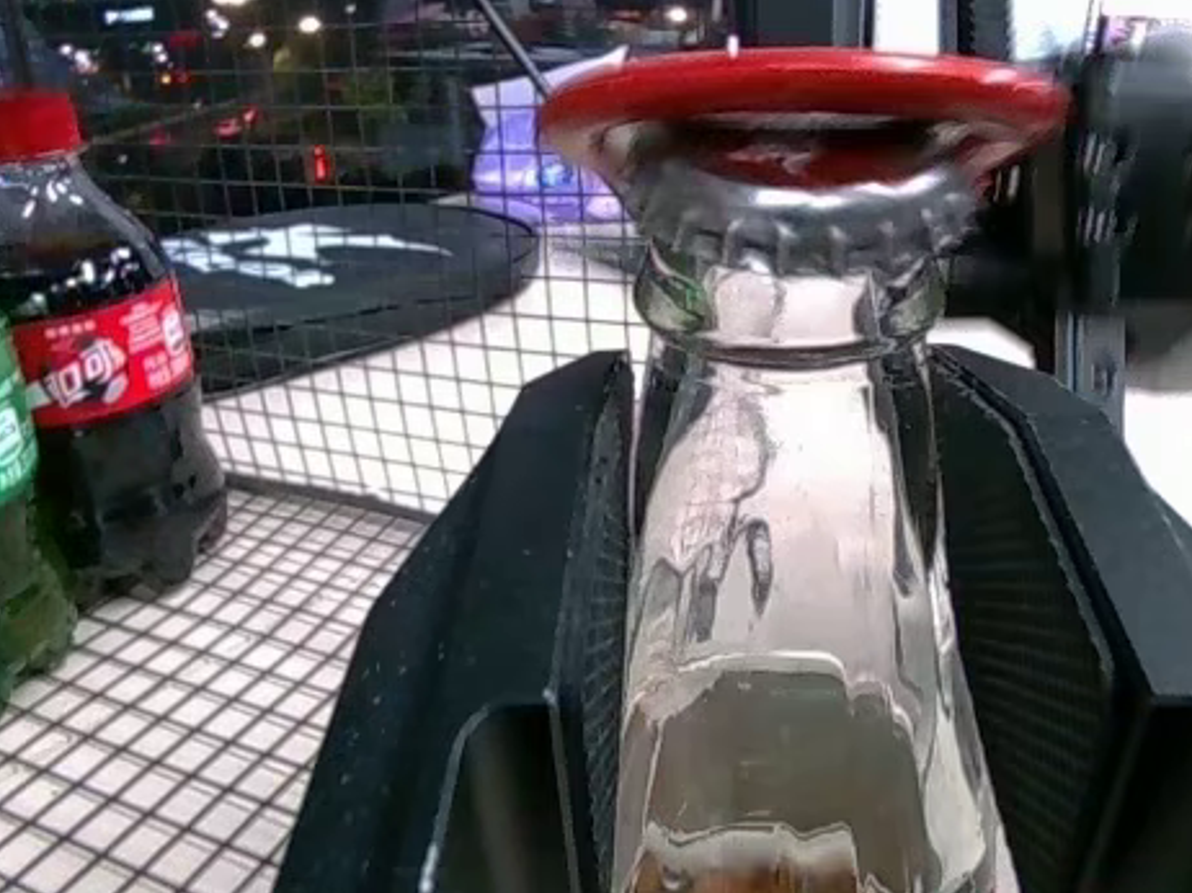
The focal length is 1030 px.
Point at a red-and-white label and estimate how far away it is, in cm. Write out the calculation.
Pixel: (104, 362)
Opposite edges: (92, 313), (123, 412)
Apparent span = √((123 - 92)² + (412 - 313)²) = 104 px
Real span ≈ 3.1 cm
Depth = focal length · real span / apparent span = 1030 · 3.1 / 104 = 30.7 cm
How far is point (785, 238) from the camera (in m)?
0.073
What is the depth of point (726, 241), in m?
0.075
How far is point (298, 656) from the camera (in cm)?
30.0
